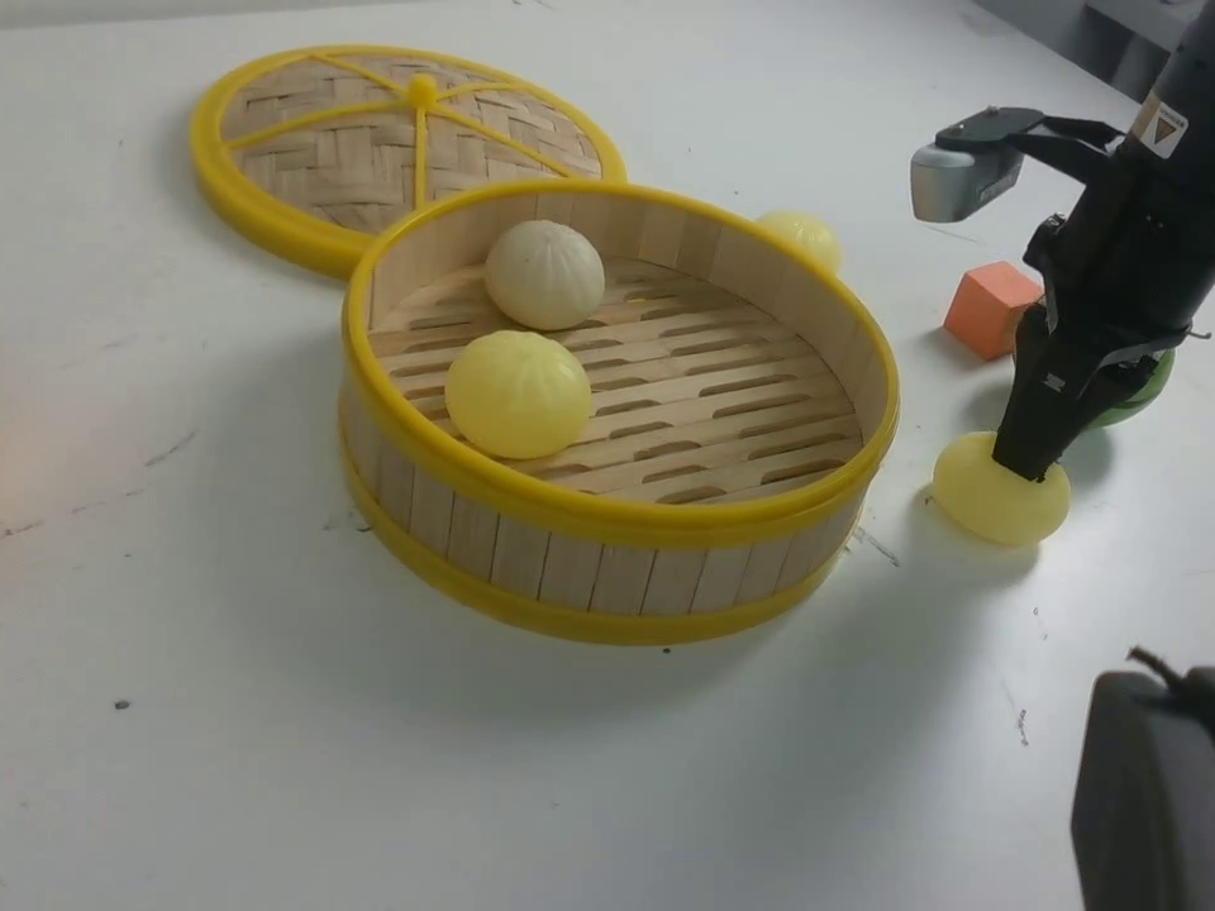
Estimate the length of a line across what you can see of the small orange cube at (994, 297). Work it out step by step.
Actual size ≈ 5.2 cm
Opposite edges: (968, 348), (1012, 265)
Size in the image = √((1012 − 968)² + (348 − 265)²) = 94 px
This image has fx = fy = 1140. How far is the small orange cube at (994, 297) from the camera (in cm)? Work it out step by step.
Distance from the camera = focal length × actual size ÷ size in the image = 1140 × 5.2 ÷ 94 = 63.1 cm
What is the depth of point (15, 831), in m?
0.326
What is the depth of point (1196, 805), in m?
0.092
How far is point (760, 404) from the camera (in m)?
0.510
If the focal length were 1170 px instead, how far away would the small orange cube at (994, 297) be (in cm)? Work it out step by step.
Distance from the camera = focal length × actual size ÷ size in the image = 1170 × 5.2 ÷ 94 = 64.7 cm
